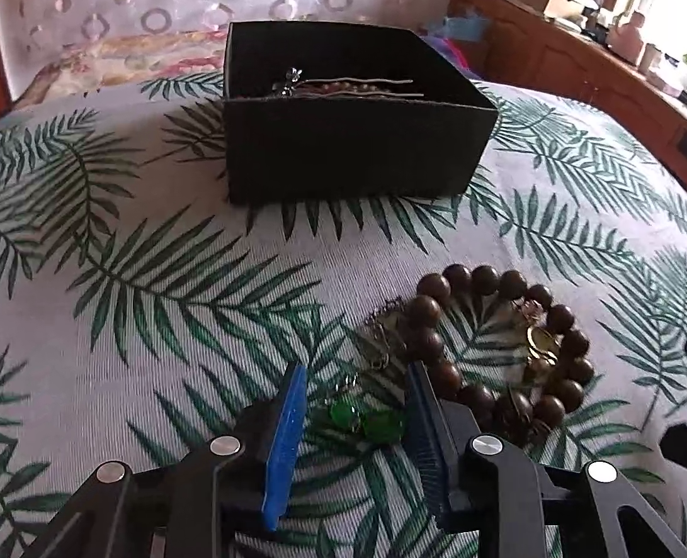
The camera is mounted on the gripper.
(1) Which of these is closer to the viewer: the surface at [308, 368] or the surface at [535, 164]?
Solution: surface at [308, 368]
(2) Can you estimate how far the surface at [535, 164] is from the surface at [161, 402] (cm)?
Solution: 27.1
(3) i need the depth for the surface at [377, 524]
Measure in cm.
Solution: 10.3
(4) Need to know the nearer one: the surface at [352, 450] or the surface at [462, 249].
Solution: surface at [352, 450]
(5) How much is the distance from the surface at [308, 368] to the surface at [462, 249] (cm)?
Solution: 9.6
(6) Which one is deeper in the image, the surface at [509, 459] or the surface at [161, 402]?
Solution: surface at [161, 402]
